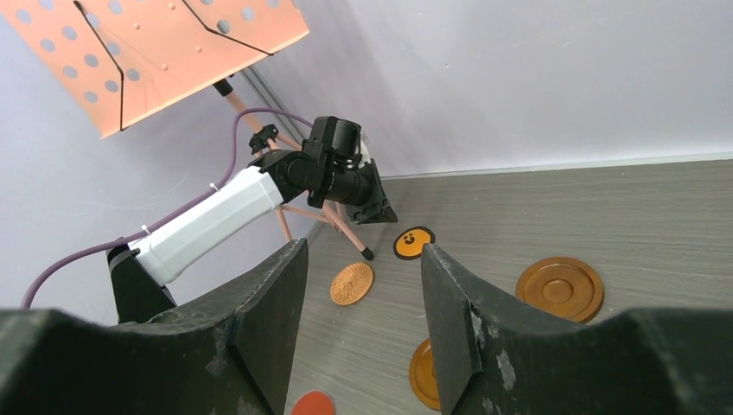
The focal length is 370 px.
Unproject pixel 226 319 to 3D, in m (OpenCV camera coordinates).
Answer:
(-0.028, 0.022, 0.072)

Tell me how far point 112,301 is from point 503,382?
84.3 cm

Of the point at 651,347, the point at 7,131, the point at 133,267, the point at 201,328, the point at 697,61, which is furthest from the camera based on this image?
the point at 7,131

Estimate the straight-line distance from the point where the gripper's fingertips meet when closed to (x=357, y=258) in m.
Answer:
0.65

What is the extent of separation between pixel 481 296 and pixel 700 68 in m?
0.60

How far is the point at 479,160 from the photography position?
78.3 centimetres

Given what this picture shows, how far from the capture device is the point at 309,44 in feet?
2.58

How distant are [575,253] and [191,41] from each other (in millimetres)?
644

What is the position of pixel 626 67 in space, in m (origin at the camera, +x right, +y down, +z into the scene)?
(0.366, -0.201, 0.526)

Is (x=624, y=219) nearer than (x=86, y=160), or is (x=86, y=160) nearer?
(x=624, y=219)

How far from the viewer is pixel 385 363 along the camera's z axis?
1.903ft

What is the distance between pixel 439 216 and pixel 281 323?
0.67 meters

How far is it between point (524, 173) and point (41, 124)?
860 millimetres

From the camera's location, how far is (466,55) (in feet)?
2.08

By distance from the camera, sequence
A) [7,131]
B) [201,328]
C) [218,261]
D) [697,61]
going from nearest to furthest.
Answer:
[201,328]
[697,61]
[7,131]
[218,261]

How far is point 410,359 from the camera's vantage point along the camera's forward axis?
1.845ft

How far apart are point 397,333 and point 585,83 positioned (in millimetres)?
490

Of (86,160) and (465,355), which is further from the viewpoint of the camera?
(86,160)

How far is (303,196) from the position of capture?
1018mm

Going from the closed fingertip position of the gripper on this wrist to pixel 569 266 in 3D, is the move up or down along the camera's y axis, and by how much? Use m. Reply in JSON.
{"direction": "down", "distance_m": 0.065}

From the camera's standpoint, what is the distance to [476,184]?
2.500 feet

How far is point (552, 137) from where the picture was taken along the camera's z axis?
2.167 feet

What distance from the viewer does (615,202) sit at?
56.7 centimetres

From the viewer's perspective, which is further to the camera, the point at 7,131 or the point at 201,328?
the point at 7,131

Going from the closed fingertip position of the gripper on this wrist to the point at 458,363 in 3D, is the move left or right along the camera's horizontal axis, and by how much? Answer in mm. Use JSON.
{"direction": "right", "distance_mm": 24}

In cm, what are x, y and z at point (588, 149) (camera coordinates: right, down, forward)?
(38.0, -10.3, 64.3)

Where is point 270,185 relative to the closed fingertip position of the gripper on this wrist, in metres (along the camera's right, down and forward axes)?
(-0.123, -0.047, 0.327)
